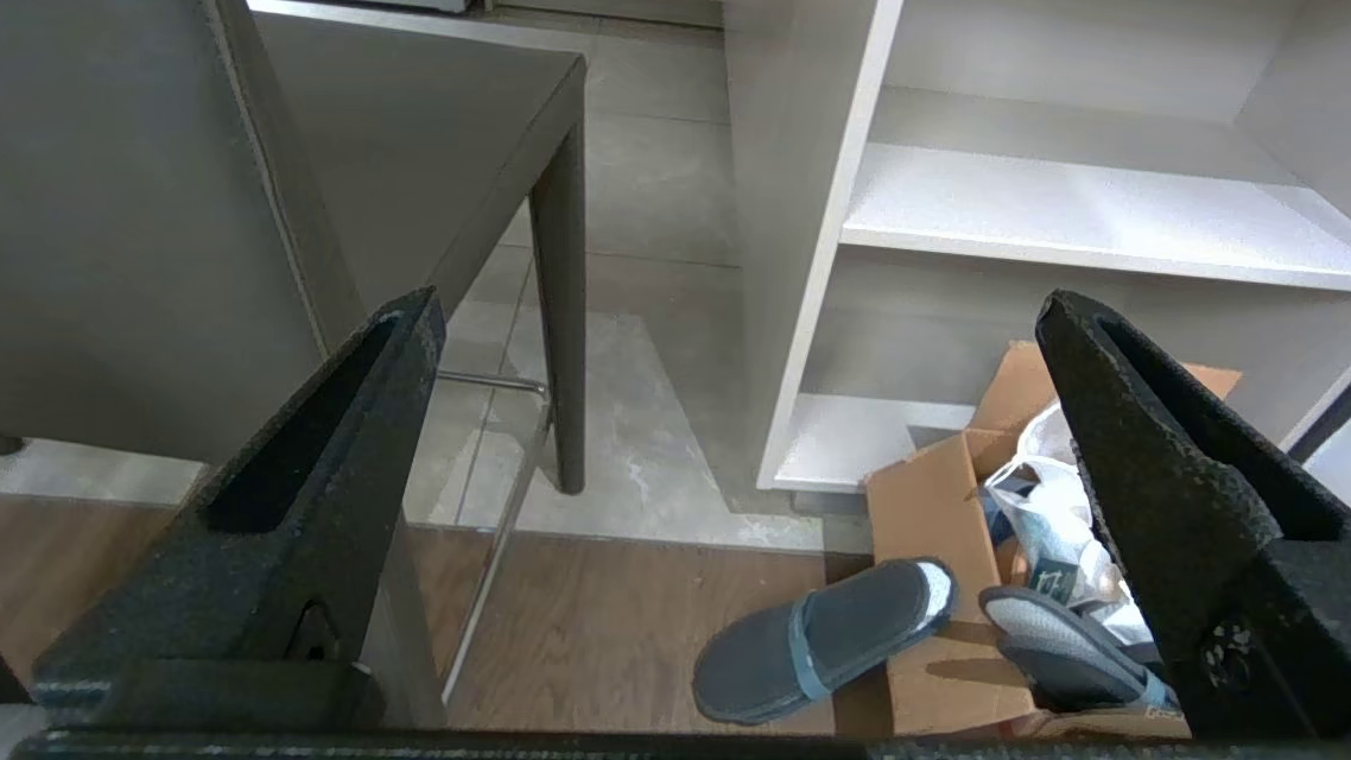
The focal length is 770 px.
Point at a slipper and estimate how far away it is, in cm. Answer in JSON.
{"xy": [805, 645], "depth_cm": 70.2}
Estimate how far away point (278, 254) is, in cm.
24.0
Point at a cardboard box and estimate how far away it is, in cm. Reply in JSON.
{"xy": [957, 686], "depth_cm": 61.2}
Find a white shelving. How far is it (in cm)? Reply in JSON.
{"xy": [1095, 200], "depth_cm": 71.5}
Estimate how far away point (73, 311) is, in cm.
25.8
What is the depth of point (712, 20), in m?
2.159
